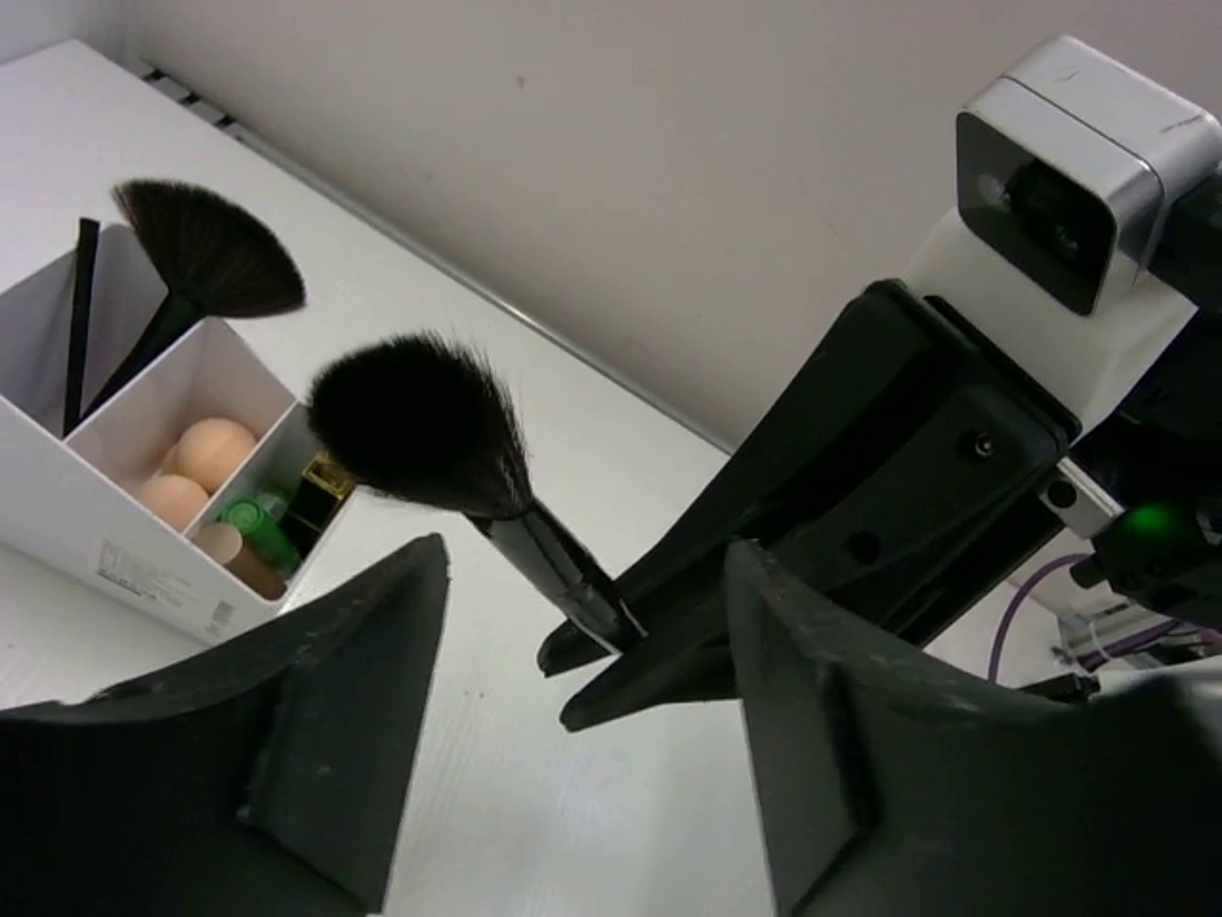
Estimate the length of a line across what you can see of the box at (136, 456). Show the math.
Actual span ≈ 13.3 cm
Edge pixels: (78, 578), (201, 323)
Span in pixels = √((201 − 78)² + (578 − 323)²) = 283 px
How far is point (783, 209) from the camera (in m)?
0.58
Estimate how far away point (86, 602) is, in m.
0.35
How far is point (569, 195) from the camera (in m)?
0.61
